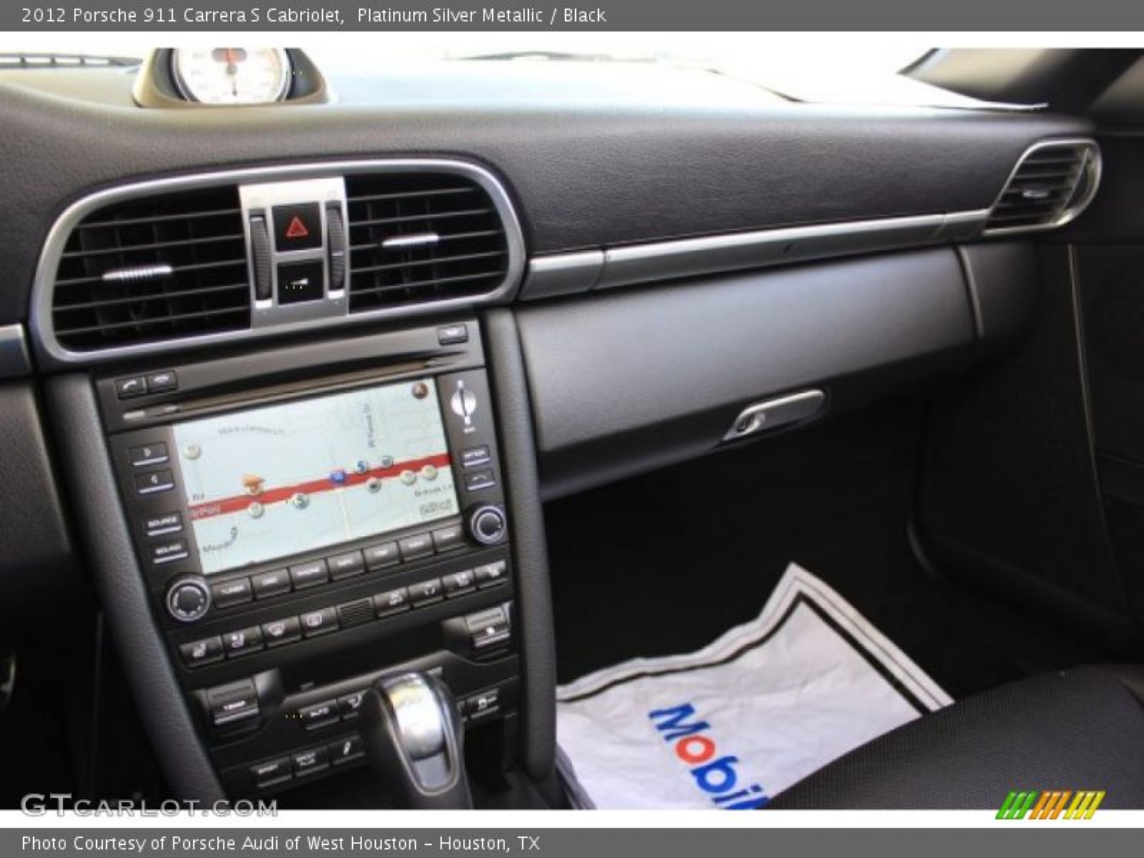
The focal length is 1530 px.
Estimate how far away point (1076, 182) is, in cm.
129.4
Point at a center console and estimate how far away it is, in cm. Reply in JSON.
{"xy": [322, 541], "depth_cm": 99.4}
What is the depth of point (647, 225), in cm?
105.8
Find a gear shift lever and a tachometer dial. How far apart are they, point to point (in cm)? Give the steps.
Gear shift lever: at (416, 741), depth ≈ 90.2 cm
Tachometer dial: at (232, 75), depth ≈ 93.0 cm
Offset across the image ≈ 41.6 cm
Depth offset = 93.0 - 90.2 = 2.8 cm
Distance = √(offset across the image² + depth offset²) = √(41.6² + 2.8²) = 41.7 cm
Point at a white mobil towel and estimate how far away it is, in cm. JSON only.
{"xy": [740, 707], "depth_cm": 131.7}
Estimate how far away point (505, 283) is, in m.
1.017
